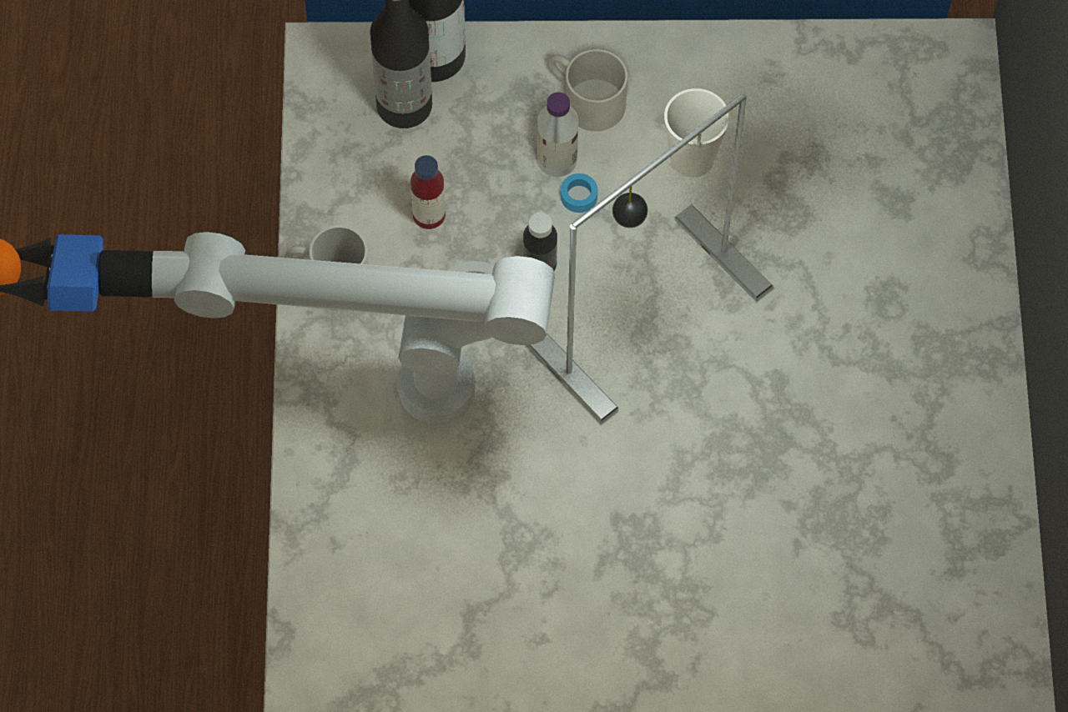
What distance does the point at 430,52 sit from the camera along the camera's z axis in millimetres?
4031

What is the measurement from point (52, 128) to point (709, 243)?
1475 mm

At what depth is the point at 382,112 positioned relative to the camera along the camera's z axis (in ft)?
13.31

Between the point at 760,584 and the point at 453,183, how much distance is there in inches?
27.32

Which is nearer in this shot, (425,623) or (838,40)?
(425,623)

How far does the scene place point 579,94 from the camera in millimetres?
4089

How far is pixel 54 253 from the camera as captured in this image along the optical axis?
148.17 inches

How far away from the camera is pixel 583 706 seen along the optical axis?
12.198 feet

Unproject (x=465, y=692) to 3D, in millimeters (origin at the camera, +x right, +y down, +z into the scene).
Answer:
(-85, 415, 3725)

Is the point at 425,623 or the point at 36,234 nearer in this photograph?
the point at 425,623

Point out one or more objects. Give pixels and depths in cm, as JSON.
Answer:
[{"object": "ball", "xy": [630, 210], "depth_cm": 360.8}]

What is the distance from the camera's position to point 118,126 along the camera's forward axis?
5014mm

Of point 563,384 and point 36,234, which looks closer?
point 563,384

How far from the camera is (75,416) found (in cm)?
478.6

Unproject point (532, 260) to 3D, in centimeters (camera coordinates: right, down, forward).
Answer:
(-0.2, -11.5, 362.2)

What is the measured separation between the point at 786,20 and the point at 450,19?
0.49 meters

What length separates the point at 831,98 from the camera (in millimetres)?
4092

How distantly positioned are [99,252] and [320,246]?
303mm
